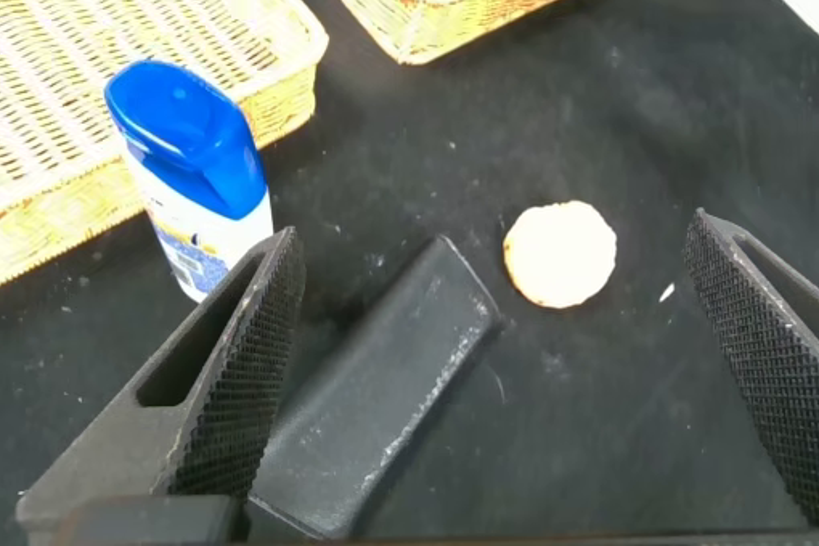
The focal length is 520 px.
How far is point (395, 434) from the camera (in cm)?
28.2
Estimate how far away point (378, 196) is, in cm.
36.7
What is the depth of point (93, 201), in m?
0.274
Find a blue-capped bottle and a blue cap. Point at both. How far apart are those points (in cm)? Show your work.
Blue-capped bottle: pixel (193, 154), depth ≈ 16.9 cm
Blue cap: pixel (182, 126), depth ≈ 16.9 cm
Difference in the image plane ≈ 1.0 cm
Depth difference = 16.9 - 16.9 = 0.0 cm
Total distance = √(difference in the image plane² + depth difference²) = √(1.0² + 0.0²) = 1.0 cm
